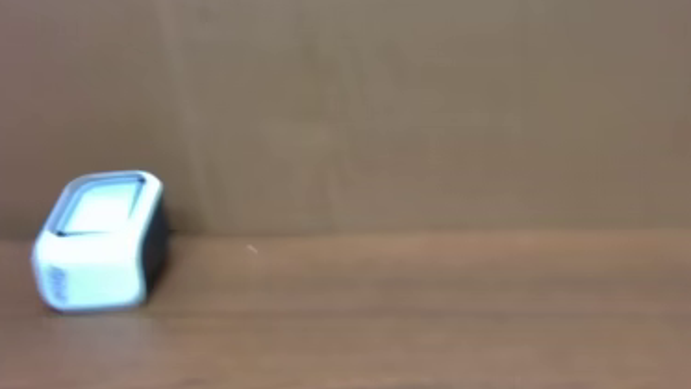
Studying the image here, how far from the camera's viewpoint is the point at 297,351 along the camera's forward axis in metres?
0.451

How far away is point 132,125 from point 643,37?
20.27 inches

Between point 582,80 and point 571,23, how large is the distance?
0.053 metres

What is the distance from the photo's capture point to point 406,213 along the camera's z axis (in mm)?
631

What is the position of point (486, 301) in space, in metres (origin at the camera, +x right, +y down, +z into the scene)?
(0.116, 0.088, 0.483)

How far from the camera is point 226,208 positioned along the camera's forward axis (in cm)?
67.7

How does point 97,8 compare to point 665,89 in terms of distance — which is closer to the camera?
point 665,89

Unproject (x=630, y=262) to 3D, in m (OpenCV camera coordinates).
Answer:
(0.255, 0.060, 0.509)

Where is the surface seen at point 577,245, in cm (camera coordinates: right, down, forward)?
(22.1, 4.8, 55.1)

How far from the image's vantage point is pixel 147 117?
0.660 metres

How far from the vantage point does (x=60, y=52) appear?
65.5 cm

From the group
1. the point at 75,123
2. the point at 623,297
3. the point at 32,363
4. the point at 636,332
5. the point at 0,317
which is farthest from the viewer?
the point at 75,123

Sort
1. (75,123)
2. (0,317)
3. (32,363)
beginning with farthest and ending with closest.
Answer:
(75,123)
(0,317)
(32,363)

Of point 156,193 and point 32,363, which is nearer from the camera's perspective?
point 32,363

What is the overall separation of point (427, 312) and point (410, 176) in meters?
0.179

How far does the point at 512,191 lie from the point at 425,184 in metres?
0.089

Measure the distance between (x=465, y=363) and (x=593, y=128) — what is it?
281mm

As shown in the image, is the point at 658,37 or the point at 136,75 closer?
the point at 658,37

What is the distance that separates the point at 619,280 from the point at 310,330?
261 millimetres

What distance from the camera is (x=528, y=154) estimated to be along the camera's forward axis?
58.0cm

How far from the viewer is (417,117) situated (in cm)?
59.2

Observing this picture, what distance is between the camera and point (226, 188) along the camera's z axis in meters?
0.668

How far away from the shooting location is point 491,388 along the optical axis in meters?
0.379
